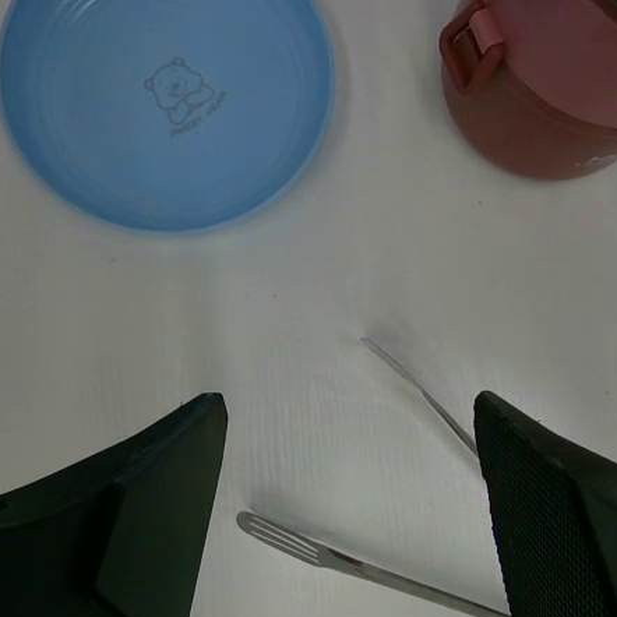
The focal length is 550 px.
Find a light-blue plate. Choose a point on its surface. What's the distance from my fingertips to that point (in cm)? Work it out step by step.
Where the fingertips would meet: pixel (345, 406), depth ≈ 14.9 cm
Light-blue plate: pixel (168, 112), depth ≈ 34.4 cm
Forward = object depth - fingertip depth = 34.4 - 14.9 = 19.5 cm
Right of the fingertips ≈ -11.1 cm
Down from the fingertips ≈ -16.1 cm
Straight-line distance = √(forward² + right² + down²) = √(19.5² + (-11.1)² + (-16.1)²) = 27.6 cm
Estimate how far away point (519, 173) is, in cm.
35.1
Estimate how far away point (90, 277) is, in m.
0.338
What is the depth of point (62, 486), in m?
0.085
